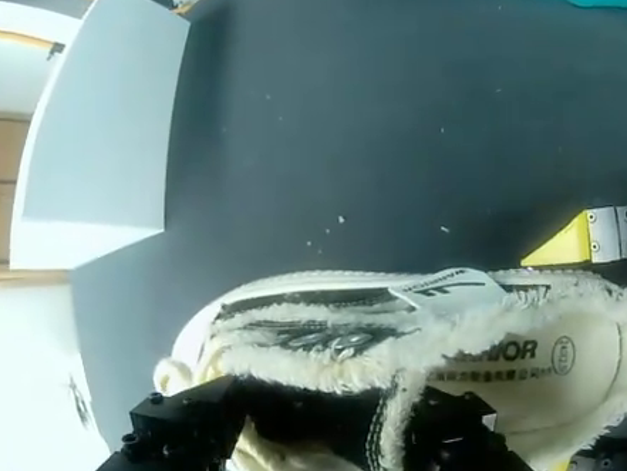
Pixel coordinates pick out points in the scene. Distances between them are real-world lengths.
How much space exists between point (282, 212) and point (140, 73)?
0.23 m

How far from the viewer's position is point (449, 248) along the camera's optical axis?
0.14 metres

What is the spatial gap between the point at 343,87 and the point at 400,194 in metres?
0.08

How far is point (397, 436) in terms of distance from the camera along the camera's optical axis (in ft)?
0.21

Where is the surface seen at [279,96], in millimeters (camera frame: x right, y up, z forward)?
(-25, 105, 208)

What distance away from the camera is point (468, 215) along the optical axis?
0.452ft

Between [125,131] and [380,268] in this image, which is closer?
[380,268]

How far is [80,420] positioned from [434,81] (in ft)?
5.13

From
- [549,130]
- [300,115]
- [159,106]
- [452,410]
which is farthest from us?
[159,106]

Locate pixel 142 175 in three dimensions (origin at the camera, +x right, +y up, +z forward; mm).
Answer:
(-158, 60, 246)

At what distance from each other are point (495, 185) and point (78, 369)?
4.263ft

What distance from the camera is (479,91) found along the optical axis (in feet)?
0.45

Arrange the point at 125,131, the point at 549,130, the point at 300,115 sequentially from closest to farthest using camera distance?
the point at 549,130 → the point at 300,115 → the point at 125,131

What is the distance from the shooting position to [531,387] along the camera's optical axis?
9.2 cm

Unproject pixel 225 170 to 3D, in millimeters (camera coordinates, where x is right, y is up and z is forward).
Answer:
(-69, 53, 227)

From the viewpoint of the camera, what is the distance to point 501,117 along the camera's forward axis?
0.430ft

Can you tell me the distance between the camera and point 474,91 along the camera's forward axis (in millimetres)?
139

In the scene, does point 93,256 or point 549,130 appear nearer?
point 549,130

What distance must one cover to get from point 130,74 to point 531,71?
33.3cm

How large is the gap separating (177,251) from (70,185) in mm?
115

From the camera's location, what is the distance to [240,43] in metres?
0.24

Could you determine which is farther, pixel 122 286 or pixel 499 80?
pixel 122 286

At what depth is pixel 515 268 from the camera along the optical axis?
12.3cm
